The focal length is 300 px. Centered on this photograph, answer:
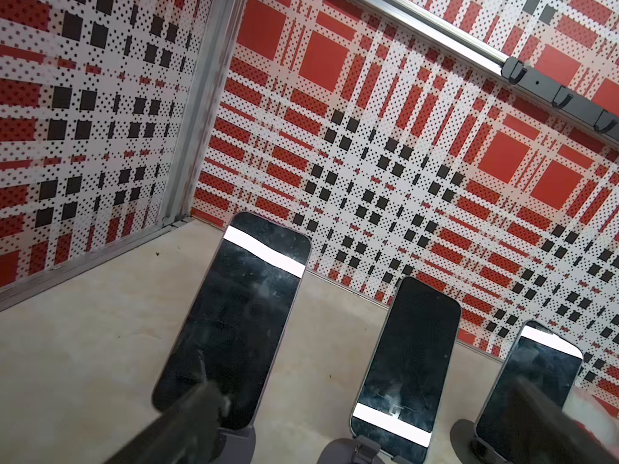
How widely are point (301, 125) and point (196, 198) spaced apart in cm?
25.6

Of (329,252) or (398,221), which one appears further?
(329,252)

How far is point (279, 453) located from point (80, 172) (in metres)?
0.395

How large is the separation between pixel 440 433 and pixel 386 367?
0.588ft

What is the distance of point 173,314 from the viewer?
0.396 meters

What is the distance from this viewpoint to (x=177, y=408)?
8.6 centimetres

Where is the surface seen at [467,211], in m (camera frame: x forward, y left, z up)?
(0.556, -0.314, 0.038)

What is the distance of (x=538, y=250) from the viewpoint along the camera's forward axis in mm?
546

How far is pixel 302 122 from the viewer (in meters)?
0.574

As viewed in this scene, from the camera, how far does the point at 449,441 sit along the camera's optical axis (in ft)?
1.176

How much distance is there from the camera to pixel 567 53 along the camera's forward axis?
1.414 feet

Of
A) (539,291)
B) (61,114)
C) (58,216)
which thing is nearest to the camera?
(61,114)

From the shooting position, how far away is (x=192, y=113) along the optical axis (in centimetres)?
57.2

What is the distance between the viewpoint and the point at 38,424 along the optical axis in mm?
264

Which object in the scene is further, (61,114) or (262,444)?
(61,114)

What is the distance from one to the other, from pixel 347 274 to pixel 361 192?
0.173 meters

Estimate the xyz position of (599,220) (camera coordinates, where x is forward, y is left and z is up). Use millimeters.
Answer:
(497, -559, 21)

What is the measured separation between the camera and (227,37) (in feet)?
1.747

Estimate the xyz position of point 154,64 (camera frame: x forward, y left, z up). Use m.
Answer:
(0.466, 0.210, 0.219)

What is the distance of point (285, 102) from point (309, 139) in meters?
0.073

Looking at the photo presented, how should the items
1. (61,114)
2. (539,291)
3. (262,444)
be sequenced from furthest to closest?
(539,291), (61,114), (262,444)

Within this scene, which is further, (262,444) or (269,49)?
(269,49)

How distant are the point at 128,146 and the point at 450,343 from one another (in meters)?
0.499
